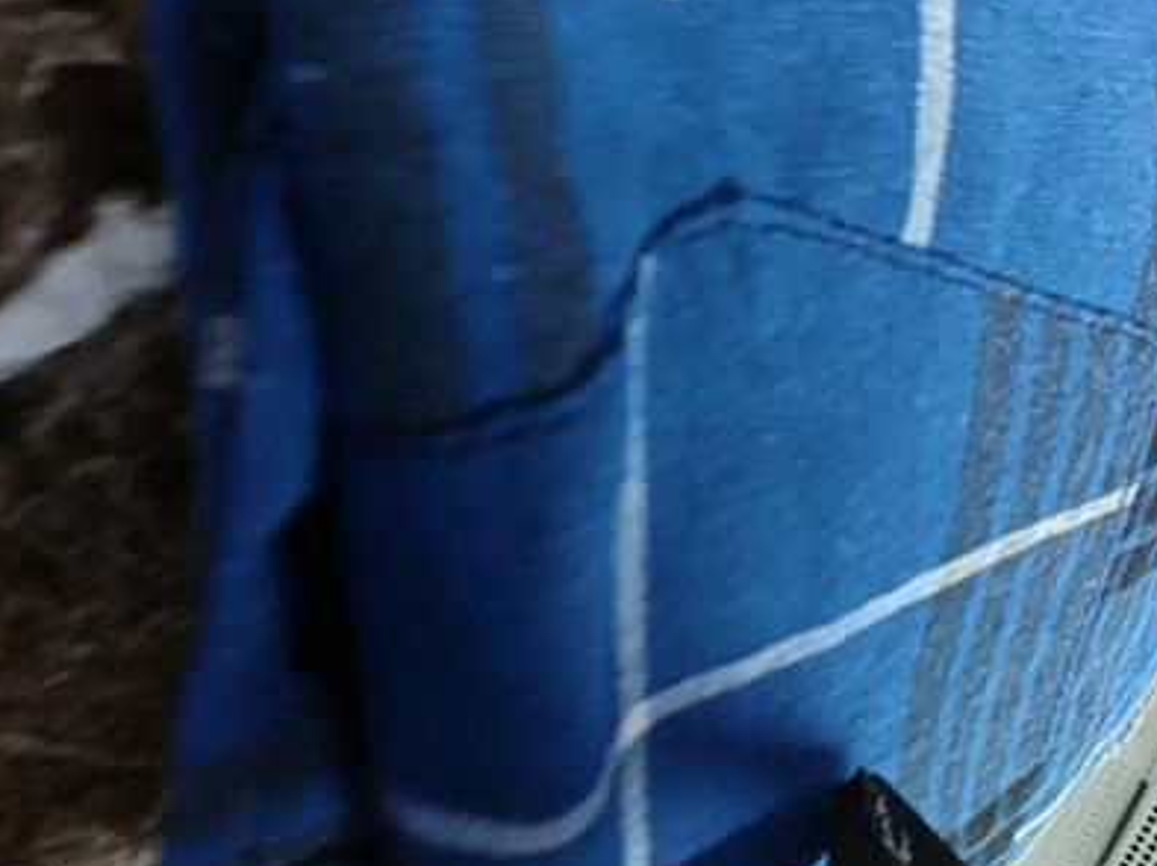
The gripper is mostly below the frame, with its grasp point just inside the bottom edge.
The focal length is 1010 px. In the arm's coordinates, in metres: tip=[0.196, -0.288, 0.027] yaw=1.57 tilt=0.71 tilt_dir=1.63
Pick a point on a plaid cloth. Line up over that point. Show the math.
Plaid cloth: pixel (725, 22)
Spot straight below the gripper: (584, 834)
Error right in the image ≈ 0.006 m
Error up in the image ≈ 0.078 m
Image right, in the arm's axes = (cos(yaw), sin(yaw)) = (cos(1.57), sin(1.57)) = (0.001, 1.000)
Image up, in the arm's axes = (-sin(yaw), cos(yaw)) = (-1.000, 0.001)
Move = error right × image right + error up × image up = 0.006 × (0.001, 1.000) + 0.078 × (-1.000, 0.001) = (-0.078, 0.006) m
New position = tip + move = (0.196, -0.288) + (-0.078, 0.006) = (0.118, -0.282) m
Distance to move = √((-0.078)² + 0.006²) = 0.078 m
Lined up before the move (within 0.02 m)? 0.078 ≥ 0.02, so no
